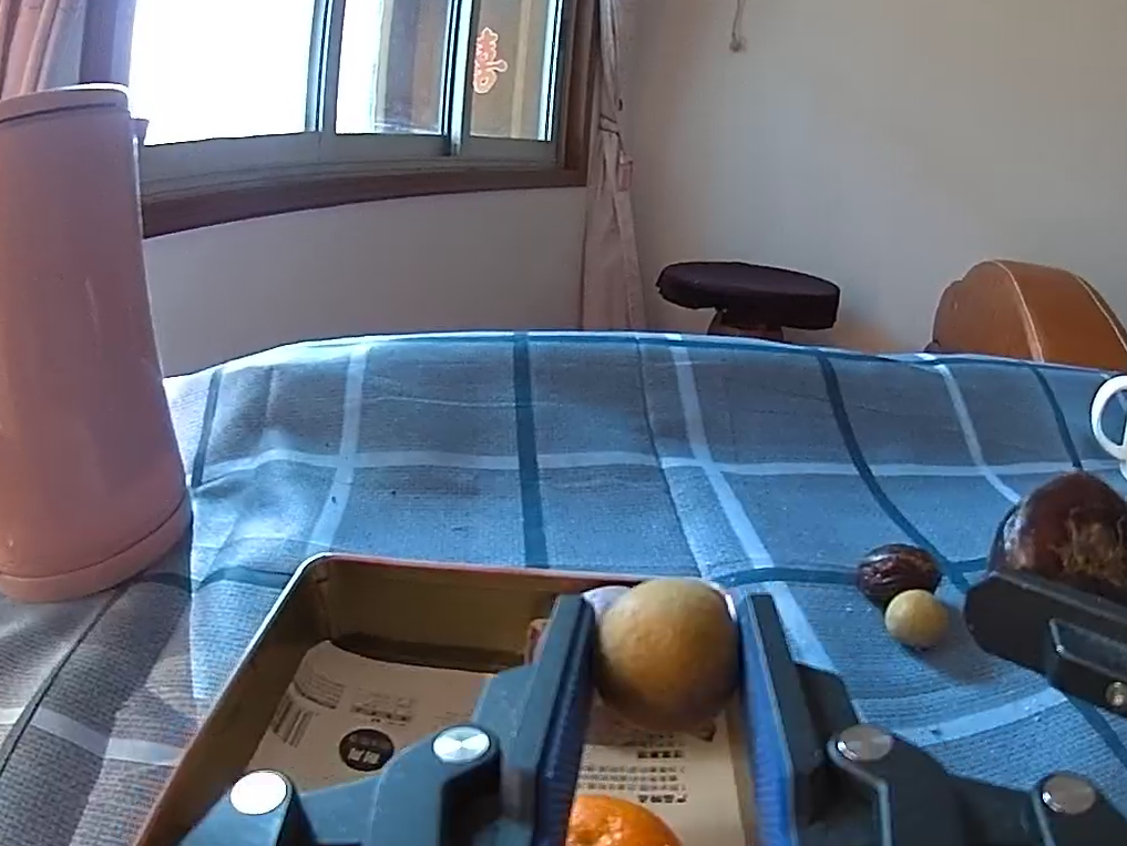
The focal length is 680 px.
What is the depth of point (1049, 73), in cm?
191.9
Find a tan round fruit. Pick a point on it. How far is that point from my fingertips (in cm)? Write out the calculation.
Where the fingertips would meet: at (663, 620), depth ≈ 13.1 cm
Tan round fruit: at (668, 650), depth ≈ 10.4 cm
Ahead = object depth - fingertip depth = 10.4 - 13.1 = -2.7 cm
Right of the fingertips ≈ 0.1 cm
Down from the fingertips ≈ -0.2 cm
Straight-line distance = √(ahead² + right² + down²) = √((-2.7)² + 0.1² + (-0.2)²) = 2.7 cm
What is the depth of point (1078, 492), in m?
0.124
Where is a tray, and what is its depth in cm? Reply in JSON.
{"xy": [297, 605], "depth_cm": 20.1}
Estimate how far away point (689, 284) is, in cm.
208.4
